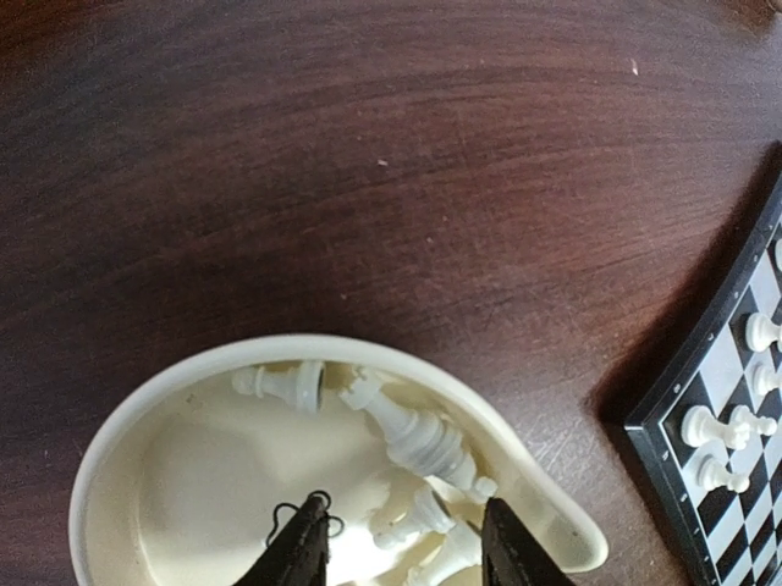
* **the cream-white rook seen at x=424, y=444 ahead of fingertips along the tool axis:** 1.7 centimeters
